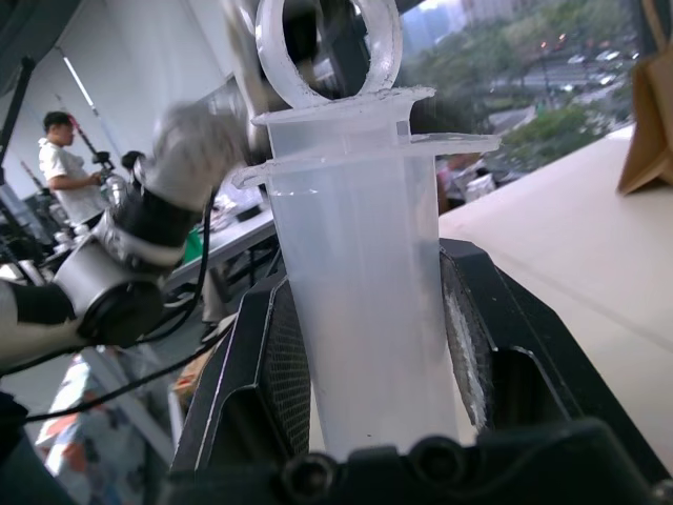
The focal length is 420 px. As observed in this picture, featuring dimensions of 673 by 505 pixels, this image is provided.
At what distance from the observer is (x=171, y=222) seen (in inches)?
12.01

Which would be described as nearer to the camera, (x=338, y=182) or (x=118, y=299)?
(x=338, y=182)

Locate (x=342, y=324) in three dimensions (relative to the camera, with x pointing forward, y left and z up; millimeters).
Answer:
(85, -2, -15)

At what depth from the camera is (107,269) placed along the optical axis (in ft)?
1.00

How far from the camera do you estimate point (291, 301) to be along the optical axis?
0.297ft

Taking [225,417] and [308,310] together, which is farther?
[308,310]

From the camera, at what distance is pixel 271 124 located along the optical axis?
0.08 metres

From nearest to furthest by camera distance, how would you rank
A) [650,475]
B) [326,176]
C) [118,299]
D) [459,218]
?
[650,475]
[326,176]
[118,299]
[459,218]

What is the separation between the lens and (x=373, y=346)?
87mm

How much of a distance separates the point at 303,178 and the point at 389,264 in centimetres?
2.4

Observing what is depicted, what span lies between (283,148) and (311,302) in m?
0.03

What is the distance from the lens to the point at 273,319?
7.8 centimetres

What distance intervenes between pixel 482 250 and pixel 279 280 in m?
0.04

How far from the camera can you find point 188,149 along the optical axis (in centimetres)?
27.4

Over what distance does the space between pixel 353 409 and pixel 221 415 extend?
41 millimetres

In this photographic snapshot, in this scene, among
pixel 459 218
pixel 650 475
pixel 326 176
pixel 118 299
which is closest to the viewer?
pixel 650 475

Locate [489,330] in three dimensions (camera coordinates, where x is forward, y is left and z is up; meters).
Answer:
(0.063, -0.024, -0.012)

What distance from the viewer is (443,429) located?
9.9 centimetres

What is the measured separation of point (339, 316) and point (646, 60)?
532mm

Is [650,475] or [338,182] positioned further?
[338,182]

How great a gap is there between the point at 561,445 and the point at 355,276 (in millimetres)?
43

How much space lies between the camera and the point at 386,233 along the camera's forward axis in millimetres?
80

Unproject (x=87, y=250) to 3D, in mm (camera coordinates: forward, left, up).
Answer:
(309, 183, 1)
